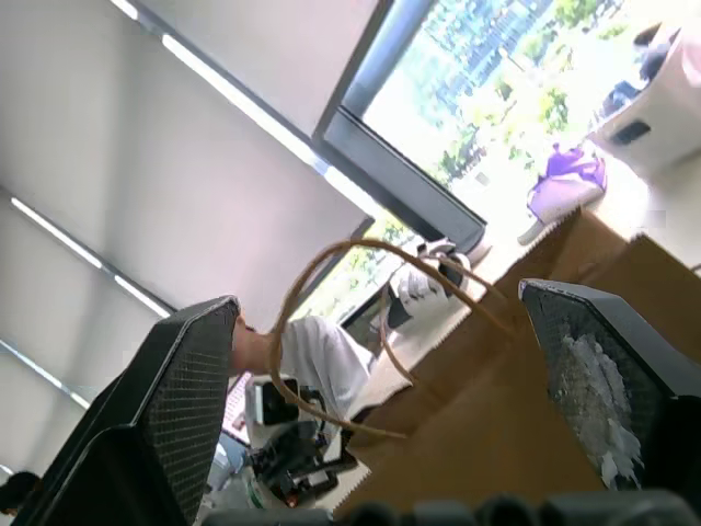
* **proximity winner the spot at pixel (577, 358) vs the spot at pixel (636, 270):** The spot at pixel (577, 358)
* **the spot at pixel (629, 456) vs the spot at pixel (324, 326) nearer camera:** The spot at pixel (629, 456)
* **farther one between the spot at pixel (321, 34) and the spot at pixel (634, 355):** The spot at pixel (321, 34)
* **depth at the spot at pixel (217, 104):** 132 centimeters
